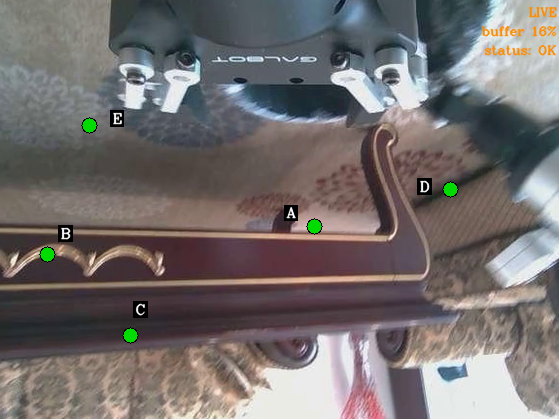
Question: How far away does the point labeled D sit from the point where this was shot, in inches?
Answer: 58.8

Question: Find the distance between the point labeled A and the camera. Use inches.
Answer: 73.1

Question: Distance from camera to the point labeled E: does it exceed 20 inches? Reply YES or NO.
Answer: YES

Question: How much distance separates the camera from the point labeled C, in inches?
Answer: 23.9

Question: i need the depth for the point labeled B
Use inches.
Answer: 25.0

